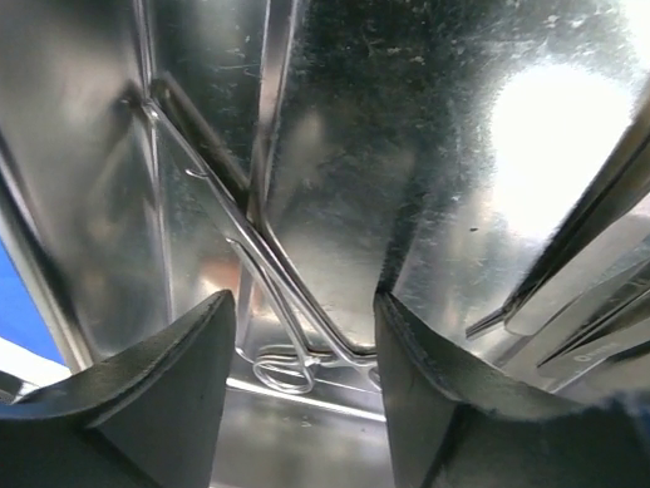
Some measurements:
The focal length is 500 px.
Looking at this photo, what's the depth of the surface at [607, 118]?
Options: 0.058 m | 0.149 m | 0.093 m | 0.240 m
0.093 m
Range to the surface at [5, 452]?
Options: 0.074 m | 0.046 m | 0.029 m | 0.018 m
0.046 m
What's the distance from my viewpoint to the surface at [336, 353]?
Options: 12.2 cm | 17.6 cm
17.6 cm
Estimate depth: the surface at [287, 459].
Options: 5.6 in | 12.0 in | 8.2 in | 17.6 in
8.2 in
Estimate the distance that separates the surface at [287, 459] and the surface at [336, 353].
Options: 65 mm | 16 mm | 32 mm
65 mm
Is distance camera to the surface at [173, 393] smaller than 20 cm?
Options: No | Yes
Yes
